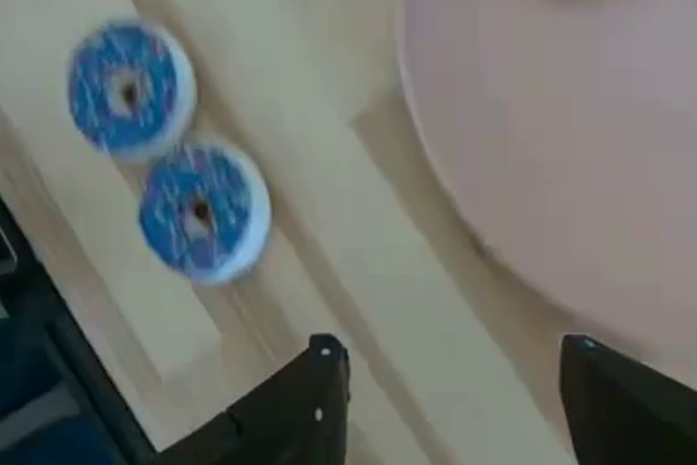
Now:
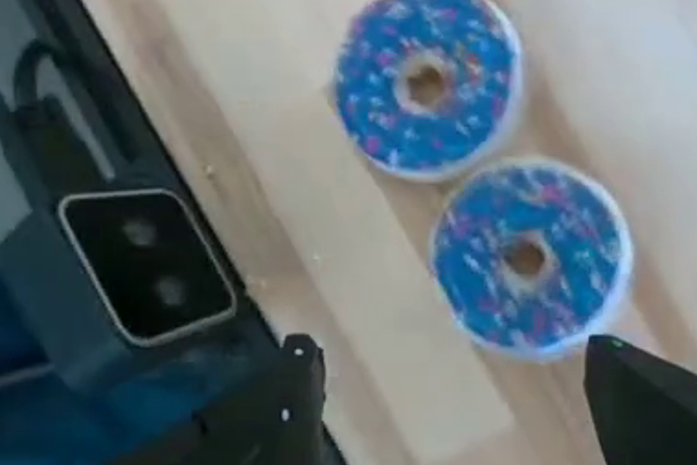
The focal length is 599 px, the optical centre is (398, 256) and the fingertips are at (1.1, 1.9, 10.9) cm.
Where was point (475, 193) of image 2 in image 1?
[158, 169]
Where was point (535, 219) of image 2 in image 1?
[195, 183]
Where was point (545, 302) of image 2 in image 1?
[208, 238]
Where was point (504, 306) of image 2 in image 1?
[180, 242]
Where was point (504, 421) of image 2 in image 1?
[215, 335]
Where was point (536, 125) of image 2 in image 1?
[211, 119]
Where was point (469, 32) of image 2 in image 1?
[146, 58]
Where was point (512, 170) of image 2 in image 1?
[181, 151]
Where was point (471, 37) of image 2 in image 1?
[147, 62]
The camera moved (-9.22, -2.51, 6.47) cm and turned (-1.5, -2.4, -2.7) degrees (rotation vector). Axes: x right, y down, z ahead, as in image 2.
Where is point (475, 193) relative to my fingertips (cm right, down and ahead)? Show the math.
Same point in image 1: (158, 169)
Lens distortion: small
Corrected for the turn = (158, 169) rotated by (1.5, 2.4, 2.7) degrees = (190, 144)
Shift in x = 190 - 475 = -285 px
Pixels from centre = 190 - 398 = -208 px
Depth = (focal length * move right - pixels from centre * move ahead) / shift = (599 * (-9.22) - (-208) * 6.47) / (-285) = (-5522.78 - (-1345.76)) / (-285) = -4177.02 / (-285) = 14.7 cm
Right of the camera = (x - centre x) * depth / focal length = (475 - 398) * 14.7 / 599 = 1.9 cm
Down from the camera = (y - centre y) * depth / focal length = (193 - 256) * 14.7 / 599 = -1.5 cm
From the fingertips = (right, down, depth) - fingertips = (1.9, -1.5, 14.7) - (1.1, 1.9, 10.9) = (0.8, -3.4, 3.8) cm
Would the fingertips close on that exact spot? no
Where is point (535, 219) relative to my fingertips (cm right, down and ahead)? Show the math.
Same point in image 1: (195, 183)
Lens distortion: small
Corrected for the turn = (195, 183) rotated by (1.5, 2.4, 2.7) degrees = (226, 159)
Shift in x = 226 - 535 = -309 px
Pixels from centre = 226 - 398 = -172 px
Depth = (focal length * move right - pixels from centre * move ahead) / shift = (599 * (-9.22) - (-172) * 6.47) / (-309) = (-5522.78 - (-1112.84)) / (-309) = -4409.94 / (-309) = 14.3 cm
Right of the camera = (x - centre x) * depth / focal length = (535 - 398) * 14.3 / 599 = 3.3 cm
Down from the camera = (y - centre y) * depth / focal length = (219 - 256) * 14.3 / 599 = -0.9 cm
From the fingertips = (right, down, depth) - fingertips = (3.3, -0.9, 14.3) - (1.1, 1.9, 10.9) = (2.2, -2.8, 3.4) cm
Would the fingertips close on that exact spot? no
